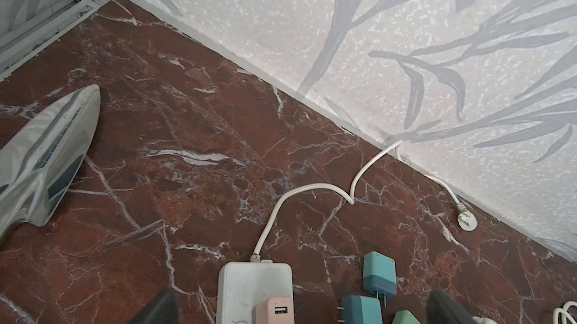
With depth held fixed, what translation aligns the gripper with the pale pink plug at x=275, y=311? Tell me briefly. 0.024 m left and 0.165 m down in the gripper's frame.
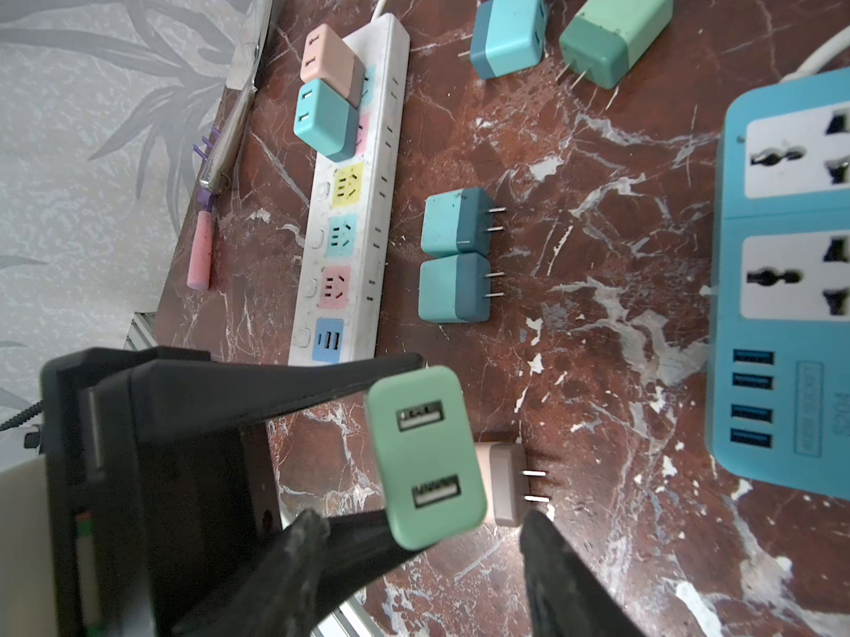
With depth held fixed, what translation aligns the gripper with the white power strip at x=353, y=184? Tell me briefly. 0.058 m left and 0.048 m up in the gripper's frame.
